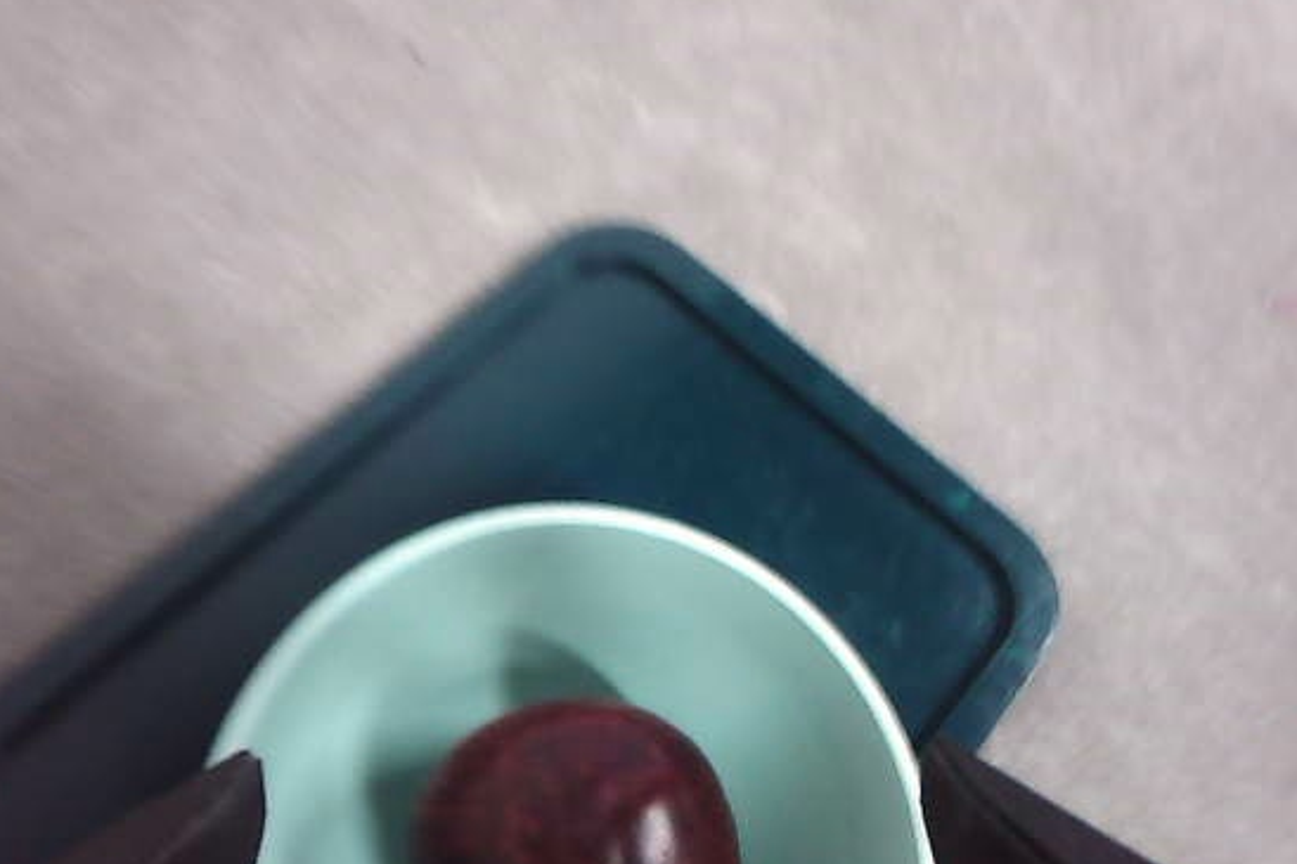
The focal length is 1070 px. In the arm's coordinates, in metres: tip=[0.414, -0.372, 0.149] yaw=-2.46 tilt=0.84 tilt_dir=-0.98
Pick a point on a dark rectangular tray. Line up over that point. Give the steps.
Dark rectangular tray: at (725, 443)
Spot straight below the gripper: (568, 861)
Offset right in the picture ≈ 0.044 m
Offset up in the picture ≈ 0.114 m
Picture right, in the arm's axes = (cos(yaw), sin(yaw)) = (cos(-2.46), sin(-2.46)) = (-0.777, -0.630)
Picture up, in the arm's axes = (-sin(yaw), cos(yaw)) = (0.630, -0.777)
Move = offset right × picture right + offset up × picture up = 0.044 × (-0.777, -0.630) + 0.114 × (0.630, -0.777) = (0.038, -0.116) m
Target = tip + move = (0.414, -0.372) + (0.038, -0.116) = (0.452, -0.488) m
Distance to move = √(0.038² + (-0.116)²) = 0.122 m
Lined up already (within 0.02 m)? 0.122 ≥ 0.02, so no
